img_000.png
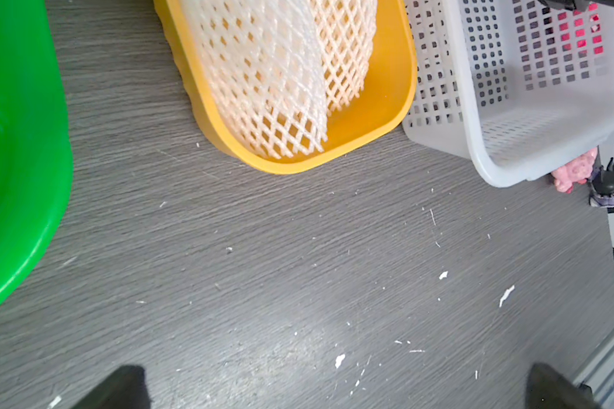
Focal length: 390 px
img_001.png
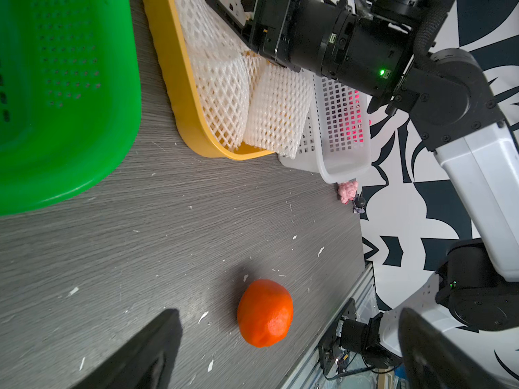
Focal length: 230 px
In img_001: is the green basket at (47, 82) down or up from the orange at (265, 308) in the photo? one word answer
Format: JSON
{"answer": "up"}
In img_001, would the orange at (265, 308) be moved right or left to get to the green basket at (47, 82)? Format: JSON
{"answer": "left"}
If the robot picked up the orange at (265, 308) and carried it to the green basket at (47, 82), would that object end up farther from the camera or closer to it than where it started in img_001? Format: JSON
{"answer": "closer"}
